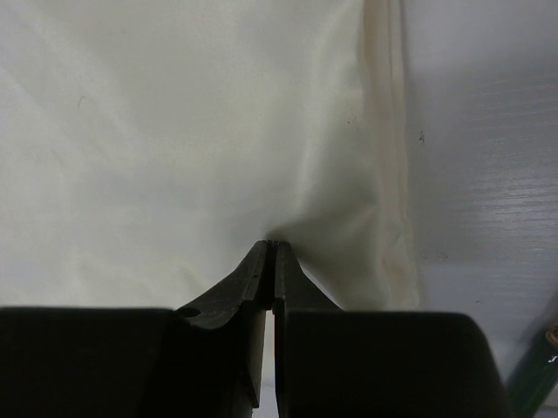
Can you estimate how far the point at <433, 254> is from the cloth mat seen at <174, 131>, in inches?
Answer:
4.3 in.
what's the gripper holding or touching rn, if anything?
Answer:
The fingertips are together right at the cream cloth and look to be touching or pinching it.
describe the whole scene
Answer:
A cream cloth with soft wrinkles covers most of the view, lying on a pale surface that shows along the right side. Black gripper fingers come in from the bottom and meet over the cloth. Part of a dark green object is visible in the bottom right corner.
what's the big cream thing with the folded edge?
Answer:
It's a piece of cloth.
